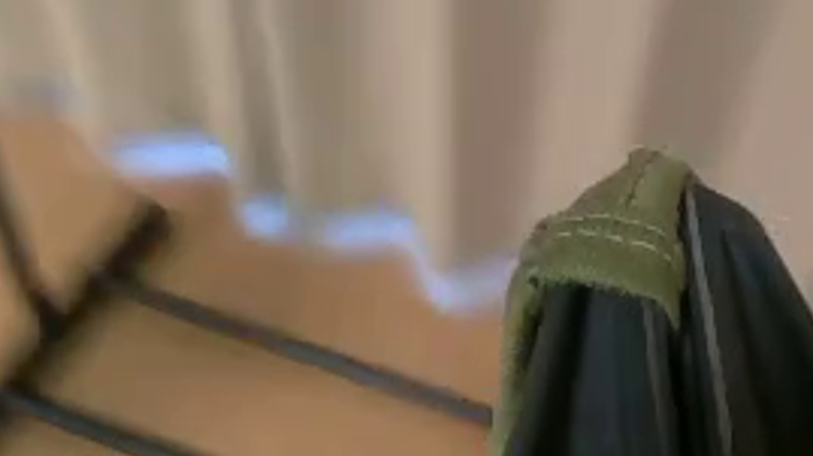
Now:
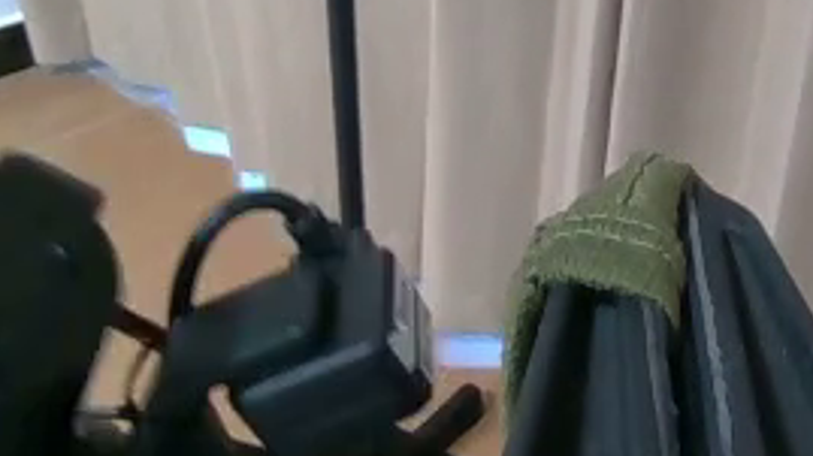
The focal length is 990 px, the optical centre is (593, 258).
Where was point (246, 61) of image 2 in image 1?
out of view
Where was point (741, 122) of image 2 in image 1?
out of view
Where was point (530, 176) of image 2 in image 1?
out of view
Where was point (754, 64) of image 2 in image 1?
out of view
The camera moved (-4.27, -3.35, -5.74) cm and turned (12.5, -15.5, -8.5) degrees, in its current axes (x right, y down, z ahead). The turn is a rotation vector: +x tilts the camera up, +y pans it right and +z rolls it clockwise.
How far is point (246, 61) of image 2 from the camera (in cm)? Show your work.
In image 1: out of view, so can't triangulate
Depth ≈ 122.0 cm
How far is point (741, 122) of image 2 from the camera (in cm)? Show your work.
In image 1: out of view, so can't triangulate
Depth ≈ 91.2 cm
